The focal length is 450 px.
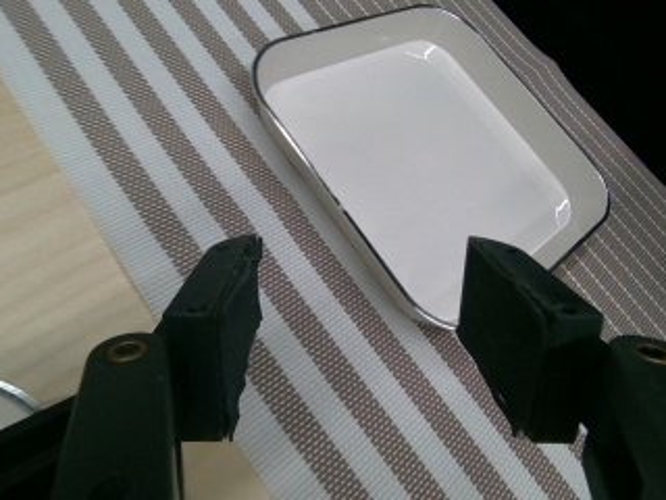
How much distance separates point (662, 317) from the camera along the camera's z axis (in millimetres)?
239

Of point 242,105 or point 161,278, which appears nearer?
point 161,278

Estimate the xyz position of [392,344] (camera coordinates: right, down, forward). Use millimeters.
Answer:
(23, 37, 177)

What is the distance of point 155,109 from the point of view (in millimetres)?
186

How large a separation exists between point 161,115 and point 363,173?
91 millimetres

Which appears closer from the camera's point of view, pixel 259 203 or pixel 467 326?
pixel 467 326

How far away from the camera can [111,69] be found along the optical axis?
0.187m

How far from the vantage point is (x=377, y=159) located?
21.6cm

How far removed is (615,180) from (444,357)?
0.591 ft

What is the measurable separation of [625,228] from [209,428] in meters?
0.268

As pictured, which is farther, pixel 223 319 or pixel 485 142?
pixel 485 142

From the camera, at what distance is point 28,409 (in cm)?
10.7

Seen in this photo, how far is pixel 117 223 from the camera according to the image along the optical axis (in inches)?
6.28

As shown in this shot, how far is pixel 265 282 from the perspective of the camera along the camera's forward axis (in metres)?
0.170

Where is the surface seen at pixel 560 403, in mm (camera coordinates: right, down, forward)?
(37, 25, 75)

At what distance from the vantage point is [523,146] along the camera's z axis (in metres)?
0.259

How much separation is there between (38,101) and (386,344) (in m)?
0.163

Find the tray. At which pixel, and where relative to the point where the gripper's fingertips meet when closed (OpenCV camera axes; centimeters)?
(423, 146), offset (3.8, -6.0, 11.7)
